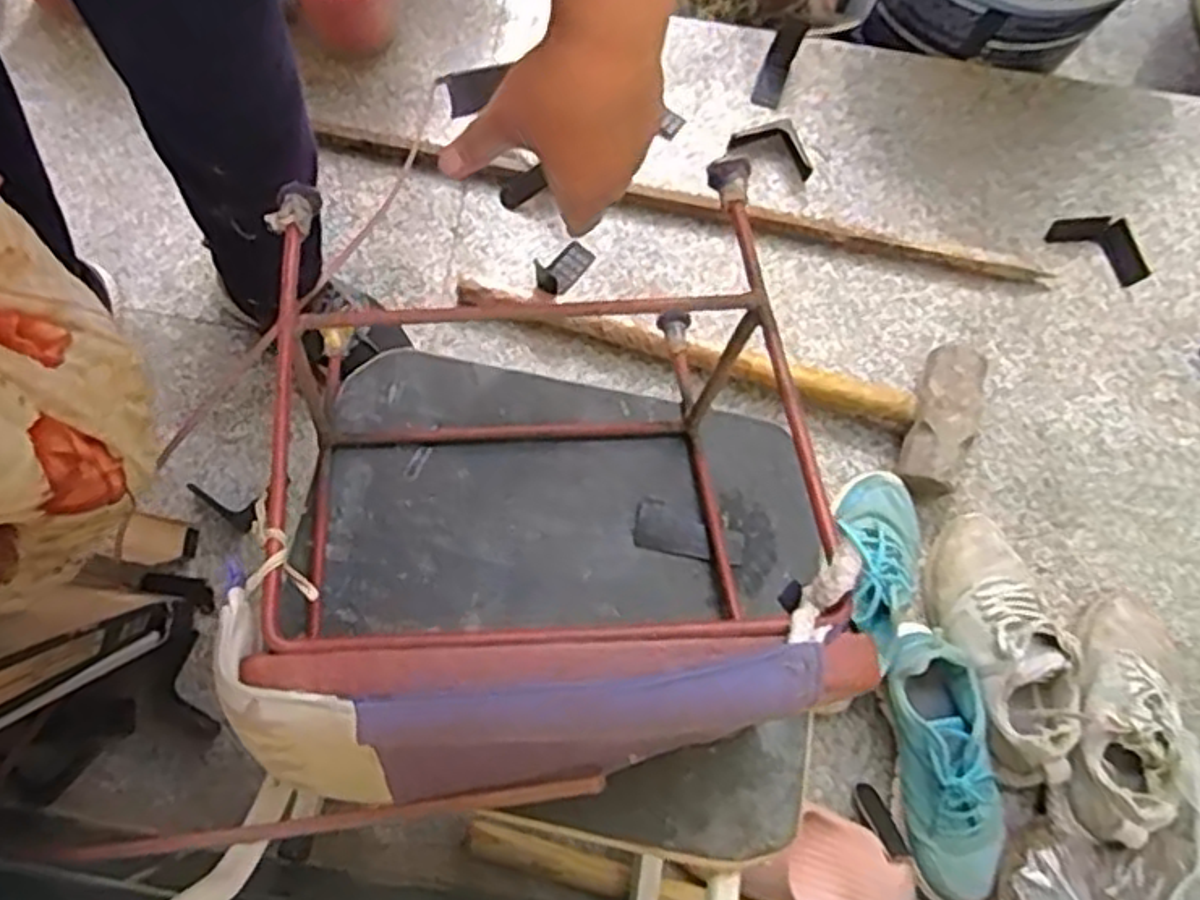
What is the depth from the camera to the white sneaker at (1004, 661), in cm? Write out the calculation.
Edge pixels: (951, 518), (1069, 777)
True span parallel to the image plane: about 29.0 cm
Span in pixels = sqrt((1069 - 951)^2 + (777 - 518)^2) = 285 px
Focal length: about 910 px
Distance = focal length * true span / span in pixels = 910 * 29.0 / 285 = 92.6 cm
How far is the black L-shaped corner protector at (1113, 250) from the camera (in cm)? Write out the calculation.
Edge pixels: (1055, 220), (1149, 275)
True span parallel to the image plane: about 13.3 cm
Span in pixels = sqrt((1149 - 1055)^2 + (275 - 220)^2) = 109 px
Distance = focal length * true span / span in pixels = 910 * 13.3 / 109 = 111.0 cm
